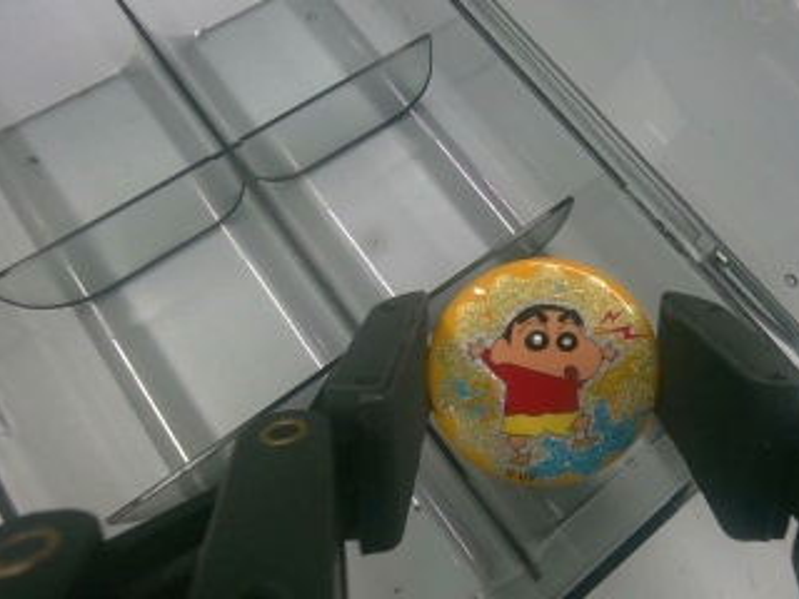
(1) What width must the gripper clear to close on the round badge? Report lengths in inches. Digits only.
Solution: 1.4
